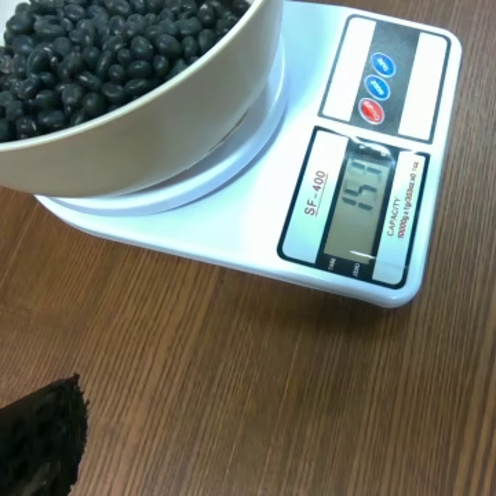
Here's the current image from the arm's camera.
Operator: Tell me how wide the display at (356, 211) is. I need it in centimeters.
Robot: 1.9 cm.
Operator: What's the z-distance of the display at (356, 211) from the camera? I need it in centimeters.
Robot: 19.9 cm.
